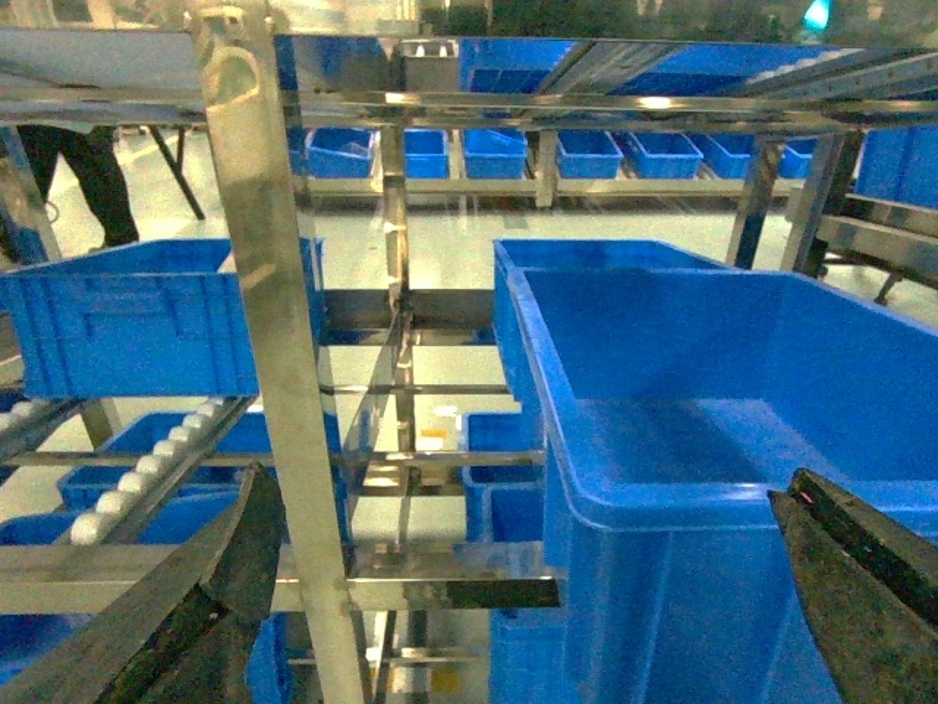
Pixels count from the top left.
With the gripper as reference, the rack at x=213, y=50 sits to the left.
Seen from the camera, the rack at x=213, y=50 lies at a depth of twenty-seven centimetres.
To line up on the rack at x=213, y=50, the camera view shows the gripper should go up.
